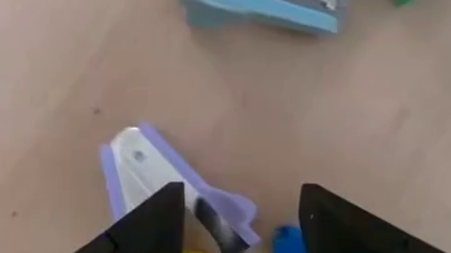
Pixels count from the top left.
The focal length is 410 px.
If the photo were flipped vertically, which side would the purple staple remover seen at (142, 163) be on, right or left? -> Left
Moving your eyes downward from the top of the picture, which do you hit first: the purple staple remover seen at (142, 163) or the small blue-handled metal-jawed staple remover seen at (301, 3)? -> The small blue-handled metal-jawed staple remover
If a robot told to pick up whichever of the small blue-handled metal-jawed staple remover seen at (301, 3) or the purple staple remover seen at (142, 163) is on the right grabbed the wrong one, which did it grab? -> The purple staple remover
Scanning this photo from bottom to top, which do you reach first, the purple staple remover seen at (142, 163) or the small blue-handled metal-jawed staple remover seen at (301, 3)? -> The purple staple remover
